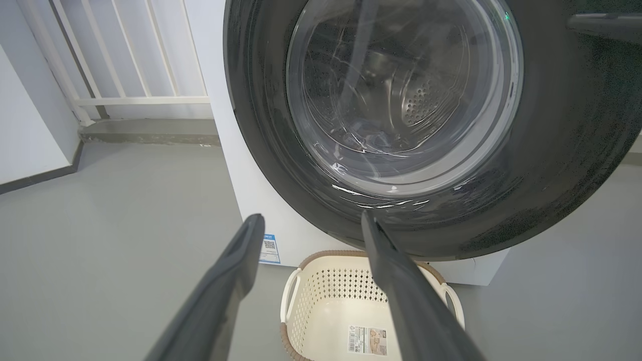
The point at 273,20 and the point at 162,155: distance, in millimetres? A string stretched from the point at 273,20 to the point at 162,155 would measure 1225 millimetres.
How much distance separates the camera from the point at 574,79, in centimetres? In camera coordinates, the point at 574,79 has a depth of 26 centimetres.
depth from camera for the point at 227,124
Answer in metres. The range from the camera to the point at 227,124 is 0.43 metres.
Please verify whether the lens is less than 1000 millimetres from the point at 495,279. yes
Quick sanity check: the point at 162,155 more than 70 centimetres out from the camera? yes
